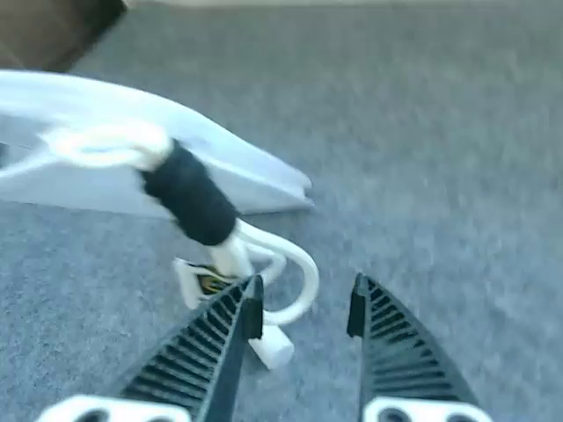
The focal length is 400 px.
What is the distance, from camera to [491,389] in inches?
7.76

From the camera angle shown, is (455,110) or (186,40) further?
(186,40)

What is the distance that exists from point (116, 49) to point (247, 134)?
13.11 inches

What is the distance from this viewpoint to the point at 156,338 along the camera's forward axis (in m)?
0.275

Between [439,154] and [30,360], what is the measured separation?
13.40 inches

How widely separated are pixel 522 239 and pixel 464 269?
39 millimetres

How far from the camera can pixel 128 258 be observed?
32.4 centimetres

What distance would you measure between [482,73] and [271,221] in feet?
0.685

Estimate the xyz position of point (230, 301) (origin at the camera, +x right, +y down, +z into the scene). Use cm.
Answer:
(-1.9, 2.7, 11.8)

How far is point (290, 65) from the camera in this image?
41.1 cm

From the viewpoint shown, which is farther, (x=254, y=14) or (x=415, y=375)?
(x=254, y=14)

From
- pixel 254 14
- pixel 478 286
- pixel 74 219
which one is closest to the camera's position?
pixel 478 286

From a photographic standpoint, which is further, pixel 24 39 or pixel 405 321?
pixel 24 39

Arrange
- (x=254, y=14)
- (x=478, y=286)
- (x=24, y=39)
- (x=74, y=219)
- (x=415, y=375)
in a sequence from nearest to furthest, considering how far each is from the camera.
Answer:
(x=415, y=375)
(x=478, y=286)
(x=74, y=219)
(x=254, y=14)
(x=24, y=39)

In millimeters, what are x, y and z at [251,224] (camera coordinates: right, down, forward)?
(-32, 10, 306)

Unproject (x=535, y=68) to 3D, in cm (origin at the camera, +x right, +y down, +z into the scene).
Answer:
(18.9, -11.2, 30.9)

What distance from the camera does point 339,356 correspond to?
23.0 cm

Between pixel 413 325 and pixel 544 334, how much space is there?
5.66 inches

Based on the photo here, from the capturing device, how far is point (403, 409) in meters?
0.074

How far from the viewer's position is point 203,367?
9.0cm

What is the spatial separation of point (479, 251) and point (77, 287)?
30.2cm

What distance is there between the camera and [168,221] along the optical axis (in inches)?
13.11

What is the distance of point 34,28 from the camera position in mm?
616
